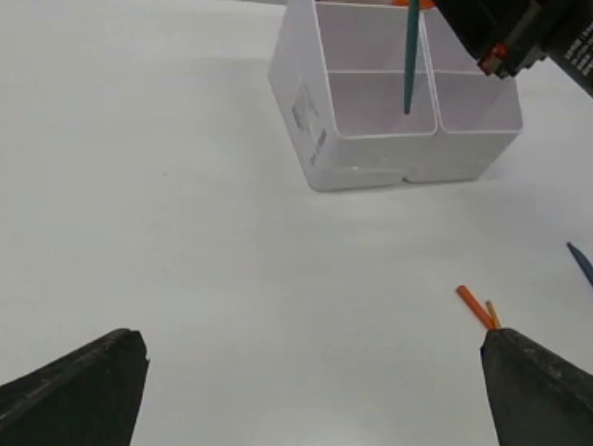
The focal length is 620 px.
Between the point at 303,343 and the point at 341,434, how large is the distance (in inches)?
2.73

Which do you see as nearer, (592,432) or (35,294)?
(592,432)

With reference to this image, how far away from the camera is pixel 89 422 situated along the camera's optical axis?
117mm

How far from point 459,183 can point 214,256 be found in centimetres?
25.2

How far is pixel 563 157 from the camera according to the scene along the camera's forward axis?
65.1 centimetres

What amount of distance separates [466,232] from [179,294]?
0.861 feet

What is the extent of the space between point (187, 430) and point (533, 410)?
0.310 meters

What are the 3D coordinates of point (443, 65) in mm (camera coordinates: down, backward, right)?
(-141, -562, 133)

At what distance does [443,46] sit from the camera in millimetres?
552

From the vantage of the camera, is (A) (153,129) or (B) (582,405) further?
(A) (153,129)

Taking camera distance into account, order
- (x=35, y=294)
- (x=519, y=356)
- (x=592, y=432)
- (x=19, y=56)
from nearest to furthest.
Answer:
(x=592, y=432) < (x=519, y=356) < (x=35, y=294) < (x=19, y=56)

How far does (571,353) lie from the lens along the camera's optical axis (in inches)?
19.81

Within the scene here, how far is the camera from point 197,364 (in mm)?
412

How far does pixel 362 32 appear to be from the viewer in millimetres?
512

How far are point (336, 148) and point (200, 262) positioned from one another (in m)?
0.135

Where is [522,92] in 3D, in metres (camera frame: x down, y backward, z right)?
(-0.147, -0.696, 0.256)

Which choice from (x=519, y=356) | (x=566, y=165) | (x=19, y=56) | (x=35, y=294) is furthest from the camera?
(x=566, y=165)

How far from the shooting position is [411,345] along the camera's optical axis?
466 mm

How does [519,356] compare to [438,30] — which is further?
[438,30]

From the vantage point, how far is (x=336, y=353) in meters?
0.444

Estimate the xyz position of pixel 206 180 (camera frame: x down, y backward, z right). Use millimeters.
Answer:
(-33, -503, -70)

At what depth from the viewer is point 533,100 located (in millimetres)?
695

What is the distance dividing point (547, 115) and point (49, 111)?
20.05 inches
